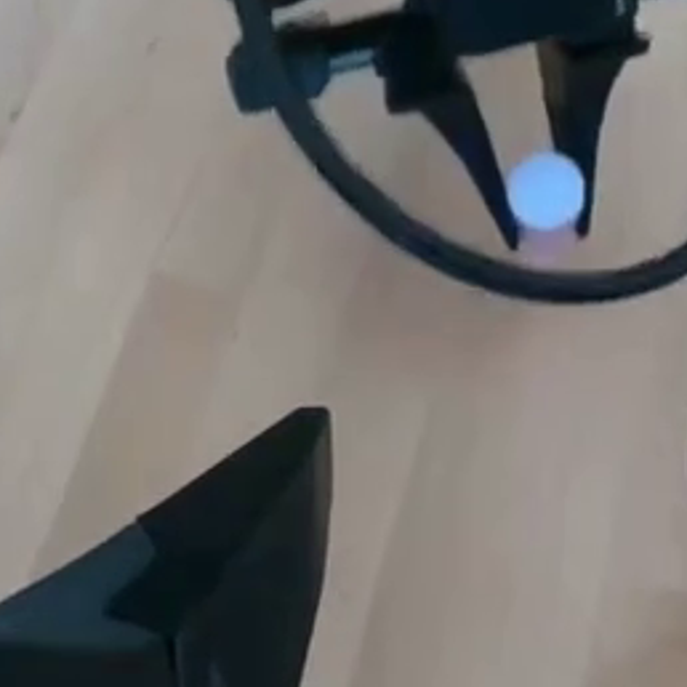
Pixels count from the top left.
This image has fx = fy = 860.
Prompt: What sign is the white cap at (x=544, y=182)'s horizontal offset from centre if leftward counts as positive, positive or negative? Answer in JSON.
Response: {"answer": "negative"}

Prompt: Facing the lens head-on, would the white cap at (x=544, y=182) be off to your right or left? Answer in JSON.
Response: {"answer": "left"}

